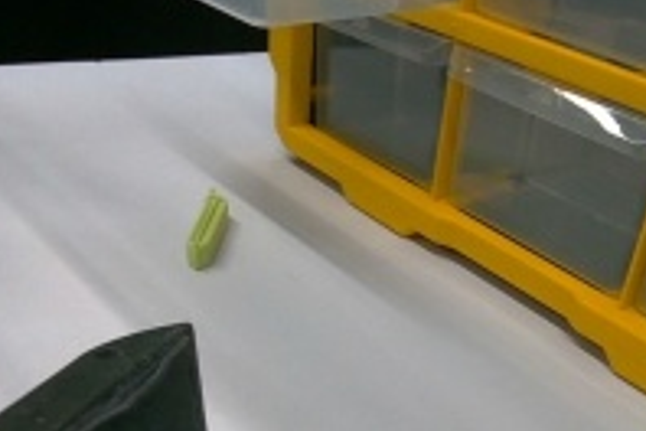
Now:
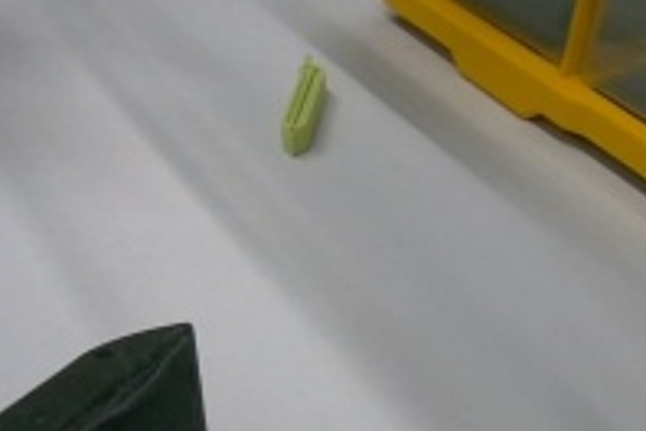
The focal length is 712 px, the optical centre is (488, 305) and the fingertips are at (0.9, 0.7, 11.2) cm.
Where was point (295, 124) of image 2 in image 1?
[199, 242]
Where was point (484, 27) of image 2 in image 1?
[368, 164]
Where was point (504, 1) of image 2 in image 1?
[384, 143]
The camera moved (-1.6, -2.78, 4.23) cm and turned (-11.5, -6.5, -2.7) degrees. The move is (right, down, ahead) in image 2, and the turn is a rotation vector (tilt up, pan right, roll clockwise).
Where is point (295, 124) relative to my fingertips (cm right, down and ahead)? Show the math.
Same point in image 1: (199, 242)
Lens distortion: small
With the camera's turn undone = (199, 242) rotated by (11.5, 6.5, 2.7) degrees = (287, 87)
Parallax in y = 87 - 124 = -37 px
Pixels from centre = 87 - 305 = -218 px
Depth = (focal length * move down - pixels from centre * move ahead) / parallax = (712 * (-2.78) - (-218) * 4.23) / (-37) = (-1979.36 - (-922.14)) / (-37) = -1057.22 / (-37) = 28.6 cm
Right of the camera = (x - centre x) * depth / focal length = (295 - 488) * 28.6 / 712 = -7.8 cm
Down from the camera = (y - centre y) * depth / focal length = (124 - 305) * 28.6 / 712 = -7.3 cm
From the fingertips = (right, down, depth) - fingertips = (-7.8, -7.3, 28.6) - (0.9, 0.7, 11.2) = (-8.7, -8.0, 17.4) cm
Between the fingers? no
